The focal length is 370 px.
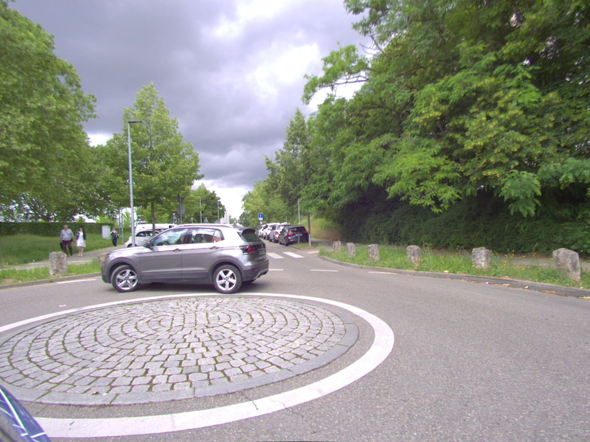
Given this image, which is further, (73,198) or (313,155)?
(73,198)

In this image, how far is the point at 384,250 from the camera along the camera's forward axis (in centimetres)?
1449

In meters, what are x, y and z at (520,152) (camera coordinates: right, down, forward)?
(6.18, -1.83, 9.98)

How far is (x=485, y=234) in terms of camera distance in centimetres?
1384

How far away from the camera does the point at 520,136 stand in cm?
990

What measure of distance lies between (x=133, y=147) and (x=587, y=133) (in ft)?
64.9

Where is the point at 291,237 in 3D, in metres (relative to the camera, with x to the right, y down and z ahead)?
(-0.23, 1.12, 26.45)

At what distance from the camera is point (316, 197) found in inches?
877

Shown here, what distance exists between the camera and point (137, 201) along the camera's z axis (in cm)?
2016

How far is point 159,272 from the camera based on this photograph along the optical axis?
28.5 feet

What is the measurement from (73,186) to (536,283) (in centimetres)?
5208

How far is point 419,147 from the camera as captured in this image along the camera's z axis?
13.9 m

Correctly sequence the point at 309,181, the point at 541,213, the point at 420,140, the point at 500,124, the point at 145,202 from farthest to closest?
the point at 309,181
the point at 145,202
the point at 420,140
the point at 541,213
the point at 500,124

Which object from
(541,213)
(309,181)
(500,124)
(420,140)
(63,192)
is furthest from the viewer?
(63,192)

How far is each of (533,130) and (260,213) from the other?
1738 inches

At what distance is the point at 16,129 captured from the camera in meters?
15.7

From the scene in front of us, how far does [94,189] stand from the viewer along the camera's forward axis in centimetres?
4159

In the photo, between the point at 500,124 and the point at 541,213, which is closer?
the point at 500,124

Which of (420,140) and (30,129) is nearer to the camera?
(420,140)

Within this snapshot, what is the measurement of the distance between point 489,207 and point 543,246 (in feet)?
9.77

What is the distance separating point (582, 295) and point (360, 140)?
38.9ft

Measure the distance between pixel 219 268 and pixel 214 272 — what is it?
0.51ft

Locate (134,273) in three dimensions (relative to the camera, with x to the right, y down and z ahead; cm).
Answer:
(-380, 122, 878)
